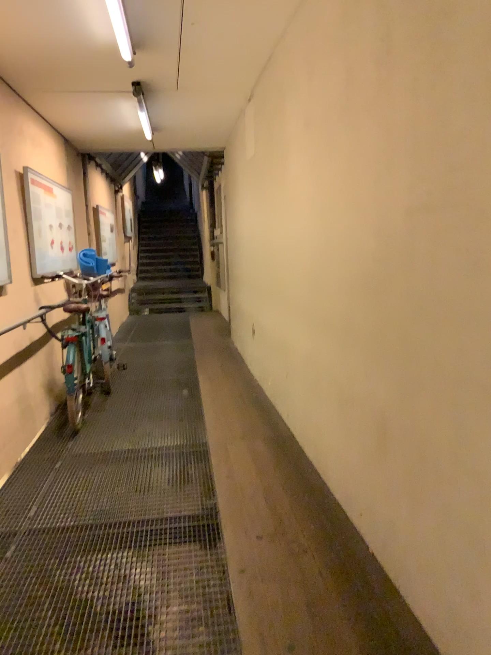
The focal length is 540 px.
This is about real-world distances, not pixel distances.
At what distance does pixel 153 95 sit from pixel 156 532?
11.0 feet

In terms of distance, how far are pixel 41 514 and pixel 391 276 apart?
210 centimetres

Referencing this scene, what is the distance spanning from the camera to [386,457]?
6.77 feet

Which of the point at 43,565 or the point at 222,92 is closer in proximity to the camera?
the point at 43,565

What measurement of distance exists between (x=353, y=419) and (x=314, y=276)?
0.88m

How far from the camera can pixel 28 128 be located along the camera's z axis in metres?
4.50

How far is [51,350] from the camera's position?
14.3 ft

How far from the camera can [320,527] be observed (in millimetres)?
2516

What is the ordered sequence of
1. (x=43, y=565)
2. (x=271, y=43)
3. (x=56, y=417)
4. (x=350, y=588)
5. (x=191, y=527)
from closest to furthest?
(x=350, y=588) → (x=43, y=565) → (x=191, y=527) → (x=271, y=43) → (x=56, y=417)

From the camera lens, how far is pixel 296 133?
3184 millimetres

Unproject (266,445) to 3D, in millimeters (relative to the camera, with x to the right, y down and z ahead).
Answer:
(143, 829, 3611)

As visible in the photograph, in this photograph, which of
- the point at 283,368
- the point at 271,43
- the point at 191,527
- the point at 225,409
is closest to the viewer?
the point at 191,527

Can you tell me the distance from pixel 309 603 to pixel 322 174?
1.93 metres

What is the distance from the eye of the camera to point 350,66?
2.24 meters

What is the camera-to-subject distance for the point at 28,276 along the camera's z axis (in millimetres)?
4227

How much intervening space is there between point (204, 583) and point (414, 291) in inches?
54.2

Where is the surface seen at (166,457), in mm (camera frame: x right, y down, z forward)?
(-495, 871, 3441)

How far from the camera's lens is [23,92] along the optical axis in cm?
422

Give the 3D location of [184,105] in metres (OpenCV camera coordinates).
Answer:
(-0.52, -1.86, 4.71)

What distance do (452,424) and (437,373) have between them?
16cm

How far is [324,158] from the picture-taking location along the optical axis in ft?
8.78

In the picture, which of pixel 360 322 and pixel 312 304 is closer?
pixel 360 322

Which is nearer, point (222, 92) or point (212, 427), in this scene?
point (212, 427)
